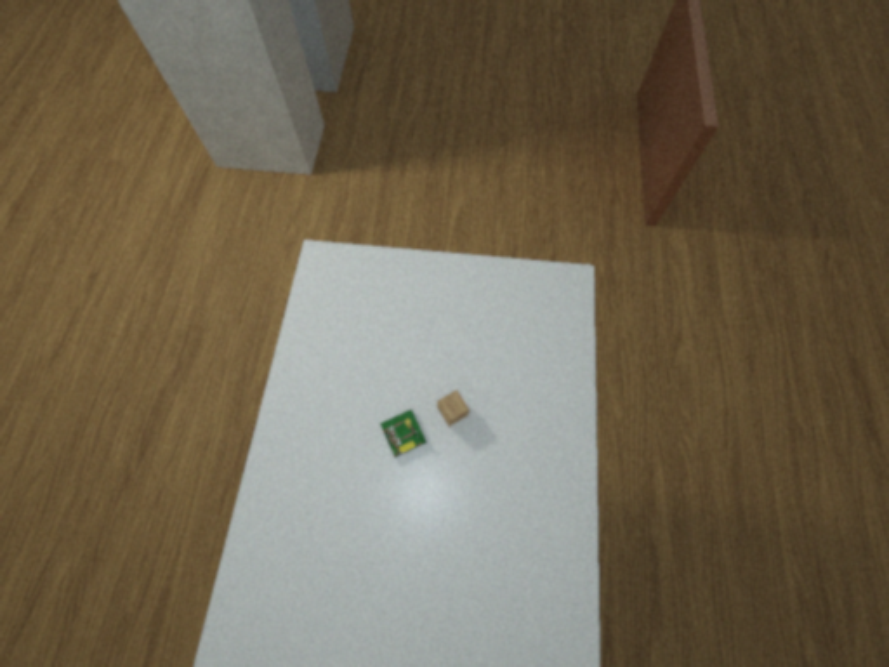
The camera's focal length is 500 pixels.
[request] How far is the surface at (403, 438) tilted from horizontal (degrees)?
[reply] 1 deg
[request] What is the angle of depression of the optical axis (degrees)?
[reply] 66 deg
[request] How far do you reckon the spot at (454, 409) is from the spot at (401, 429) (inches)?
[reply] 3.9 inches
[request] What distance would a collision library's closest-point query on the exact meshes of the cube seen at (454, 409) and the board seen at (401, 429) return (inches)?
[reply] 1.7 inches
